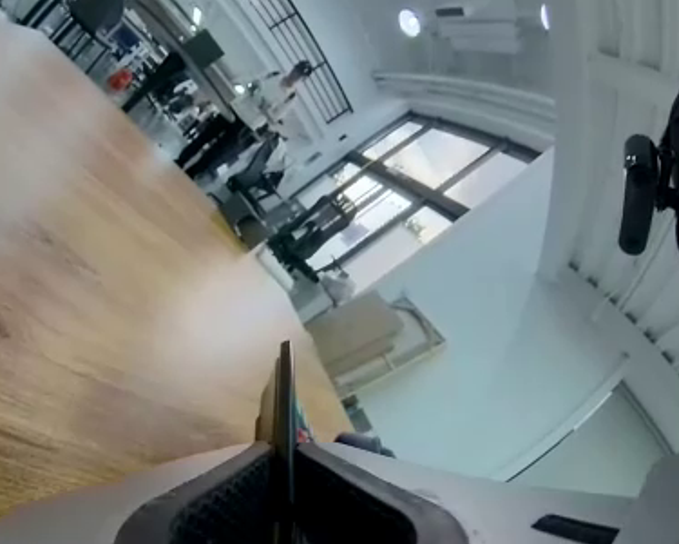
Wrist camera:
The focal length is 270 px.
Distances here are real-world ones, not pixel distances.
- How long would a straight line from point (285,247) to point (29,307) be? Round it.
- 8 feet
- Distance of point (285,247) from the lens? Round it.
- 8 feet
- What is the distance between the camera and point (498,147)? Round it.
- 14 feet
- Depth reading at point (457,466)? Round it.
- 6 feet
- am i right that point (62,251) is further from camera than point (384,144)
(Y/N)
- N
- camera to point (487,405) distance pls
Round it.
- 7 feet
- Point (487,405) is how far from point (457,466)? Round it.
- 2 feet
